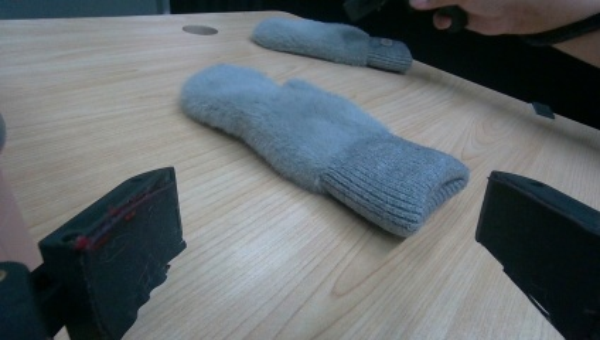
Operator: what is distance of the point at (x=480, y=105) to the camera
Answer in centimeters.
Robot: 37.7
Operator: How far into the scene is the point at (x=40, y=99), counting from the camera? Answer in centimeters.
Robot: 23.5
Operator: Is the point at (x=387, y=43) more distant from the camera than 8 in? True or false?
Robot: True
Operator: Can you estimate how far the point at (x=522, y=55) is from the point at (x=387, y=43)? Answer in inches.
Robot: 8.2
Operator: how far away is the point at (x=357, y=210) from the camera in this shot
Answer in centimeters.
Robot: 17.7
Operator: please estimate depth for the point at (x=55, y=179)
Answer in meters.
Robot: 0.172
